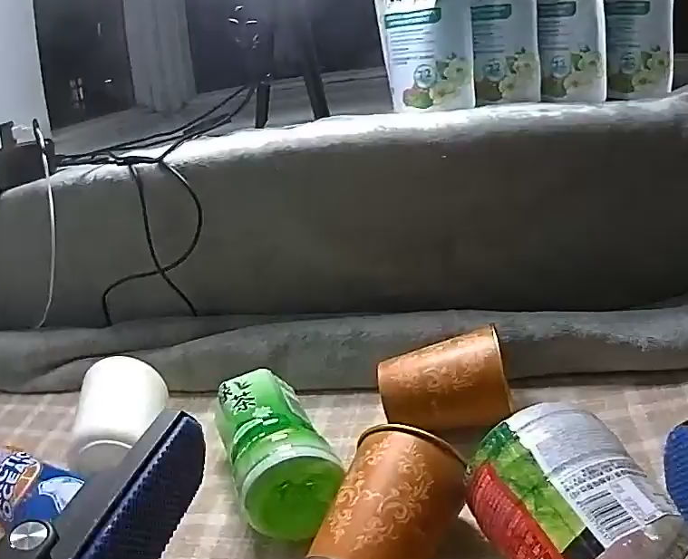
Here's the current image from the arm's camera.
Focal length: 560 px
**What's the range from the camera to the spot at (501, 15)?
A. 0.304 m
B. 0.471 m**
B. 0.471 m

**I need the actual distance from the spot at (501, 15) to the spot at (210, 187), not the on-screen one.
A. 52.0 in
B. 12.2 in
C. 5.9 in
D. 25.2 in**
B. 12.2 in

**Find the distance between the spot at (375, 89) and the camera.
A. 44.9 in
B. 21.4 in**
A. 44.9 in

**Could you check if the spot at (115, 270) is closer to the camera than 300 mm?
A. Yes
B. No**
B. No

